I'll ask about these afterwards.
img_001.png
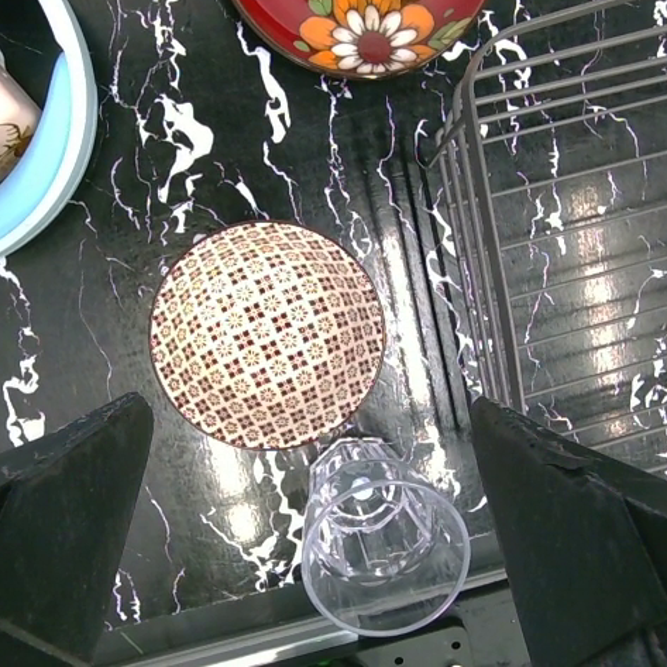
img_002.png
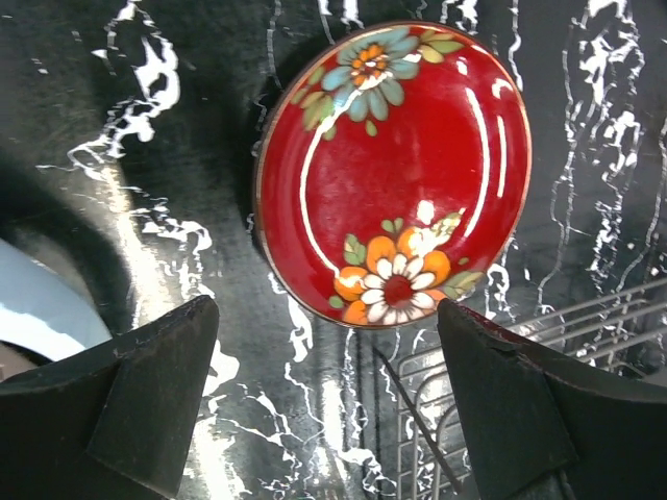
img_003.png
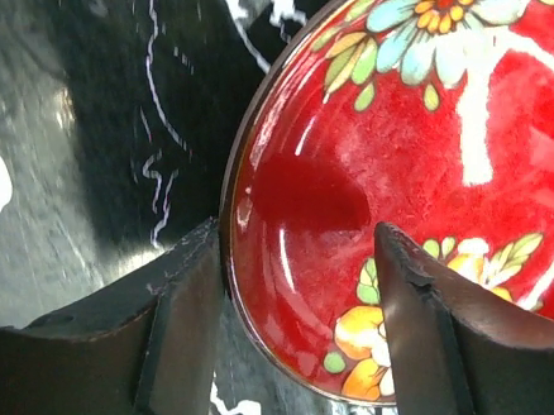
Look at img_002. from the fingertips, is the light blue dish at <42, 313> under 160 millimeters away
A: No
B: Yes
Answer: B
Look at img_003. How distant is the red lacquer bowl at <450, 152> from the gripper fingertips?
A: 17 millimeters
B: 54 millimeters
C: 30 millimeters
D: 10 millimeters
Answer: B
